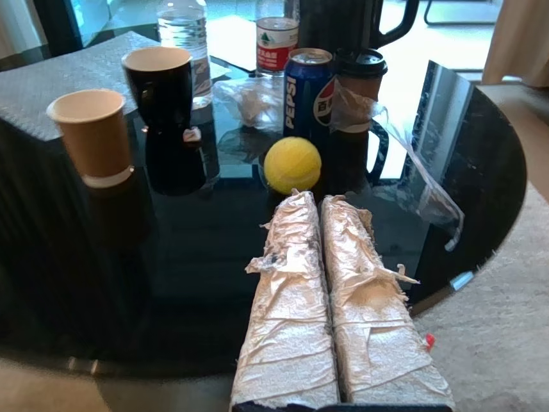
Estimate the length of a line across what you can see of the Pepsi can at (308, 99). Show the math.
Actual size ≈ 6.2 cm
Edges: (284, 98), (331, 100)
Size in pixels = √((331 - 284)² + (100 - 98)²) = 47 px
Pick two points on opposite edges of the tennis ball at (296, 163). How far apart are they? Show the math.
Actual size ≈ 6.6 cm
Edges: (264, 171), (320, 158)
Size in pixels = √((320 - 264)² + (171 - 158)²) = 57 px
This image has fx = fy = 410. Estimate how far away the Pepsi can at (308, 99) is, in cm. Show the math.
Distance from the camera = focal length × actual size / size in pixels = 410 × 6.2 / 47 = 54.1 cm
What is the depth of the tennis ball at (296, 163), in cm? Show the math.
Distance from the camera = focal length × actual size / size in pixels = 410 × 6.6 / 57 = 47.5 cm
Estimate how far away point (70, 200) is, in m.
0.479
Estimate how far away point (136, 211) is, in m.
0.468
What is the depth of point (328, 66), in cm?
51.2
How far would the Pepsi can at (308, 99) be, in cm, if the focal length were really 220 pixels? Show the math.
Distance from the camera = focal length × actual size / size in pixels = 220 × 6.2 / 47 = 29.0 cm
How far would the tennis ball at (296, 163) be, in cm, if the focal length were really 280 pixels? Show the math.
Distance from the camera = focal length × actual size / size in pixels = 280 × 6.6 / 57 = 32.4 cm
